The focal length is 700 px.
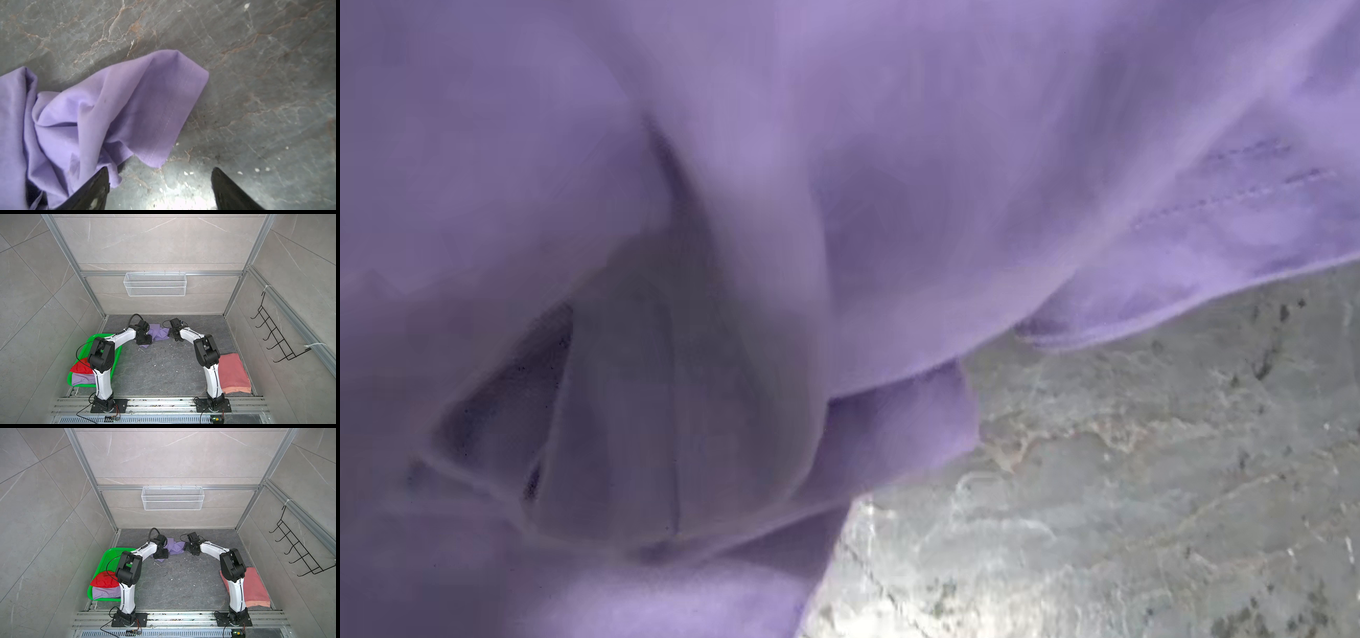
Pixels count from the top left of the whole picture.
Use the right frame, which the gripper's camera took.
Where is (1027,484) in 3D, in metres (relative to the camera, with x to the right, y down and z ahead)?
(0.033, 0.029, 0.134)

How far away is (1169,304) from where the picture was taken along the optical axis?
0.124 metres

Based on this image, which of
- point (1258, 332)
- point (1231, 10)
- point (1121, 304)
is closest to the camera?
point (1231, 10)

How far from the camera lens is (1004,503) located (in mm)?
133

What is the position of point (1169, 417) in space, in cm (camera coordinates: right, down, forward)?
(6.0, 1.8, 14.0)

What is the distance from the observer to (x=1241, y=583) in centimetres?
15.1

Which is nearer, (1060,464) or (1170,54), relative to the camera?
(1170,54)

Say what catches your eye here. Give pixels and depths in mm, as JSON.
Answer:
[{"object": "grey veined tabletop", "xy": [1345, 579], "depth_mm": 159}]

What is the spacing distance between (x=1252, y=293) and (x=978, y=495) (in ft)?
0.205

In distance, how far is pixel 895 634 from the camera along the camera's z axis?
13.1 cm

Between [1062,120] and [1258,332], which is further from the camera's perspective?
[1258,332]

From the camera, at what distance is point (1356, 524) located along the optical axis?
15.7cm

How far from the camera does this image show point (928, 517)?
0.129 meters

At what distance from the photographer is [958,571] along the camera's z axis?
0.133 metres

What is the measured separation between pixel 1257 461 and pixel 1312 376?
0.018m

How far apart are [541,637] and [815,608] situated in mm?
48

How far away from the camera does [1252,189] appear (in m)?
0.125
